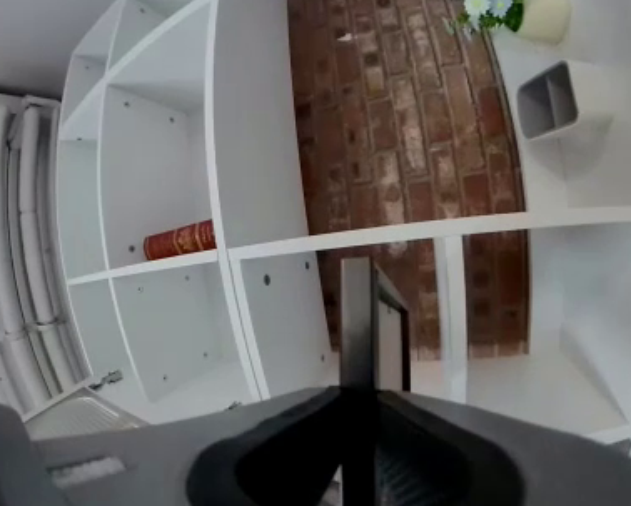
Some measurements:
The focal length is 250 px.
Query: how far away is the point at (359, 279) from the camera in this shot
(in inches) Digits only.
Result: 4.7
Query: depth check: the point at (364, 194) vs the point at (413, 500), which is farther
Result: point at (364, 194)
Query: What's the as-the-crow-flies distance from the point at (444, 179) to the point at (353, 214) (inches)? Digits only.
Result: 8.7
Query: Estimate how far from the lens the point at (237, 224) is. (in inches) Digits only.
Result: 13.6
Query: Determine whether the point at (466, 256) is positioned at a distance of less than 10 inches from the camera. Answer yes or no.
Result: no
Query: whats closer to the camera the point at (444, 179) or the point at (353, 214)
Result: point at (444, 179)
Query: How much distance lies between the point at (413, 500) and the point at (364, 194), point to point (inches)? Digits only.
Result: 21.9
